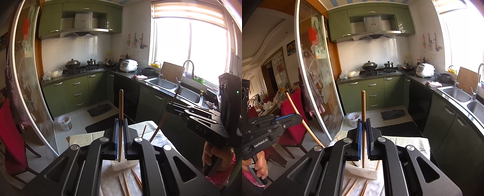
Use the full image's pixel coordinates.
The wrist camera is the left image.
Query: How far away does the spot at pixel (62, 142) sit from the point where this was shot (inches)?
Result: 44.4
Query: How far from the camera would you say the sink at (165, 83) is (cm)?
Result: 126.7
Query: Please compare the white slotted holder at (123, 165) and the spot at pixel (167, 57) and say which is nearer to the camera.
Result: white slotted holder at (123, 165)
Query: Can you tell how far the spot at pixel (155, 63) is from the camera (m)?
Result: 1.518
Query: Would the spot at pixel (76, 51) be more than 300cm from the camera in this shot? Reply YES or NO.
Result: NO
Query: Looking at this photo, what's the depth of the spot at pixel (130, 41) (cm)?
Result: 170.4
